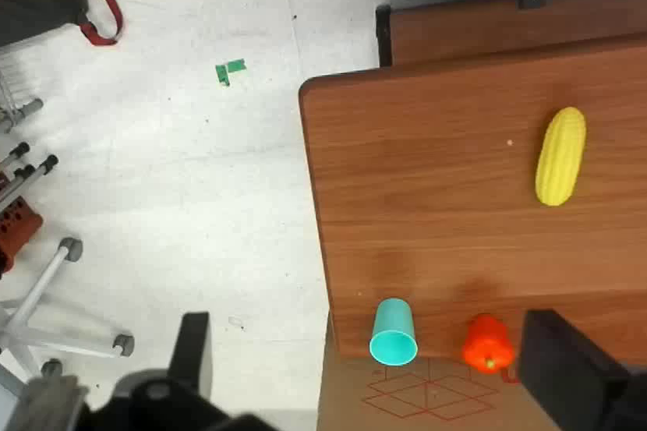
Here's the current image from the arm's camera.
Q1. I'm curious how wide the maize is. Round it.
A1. 4 centimetres

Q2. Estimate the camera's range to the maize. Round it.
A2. 53 centimetres

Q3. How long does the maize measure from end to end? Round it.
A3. 10 centimetres

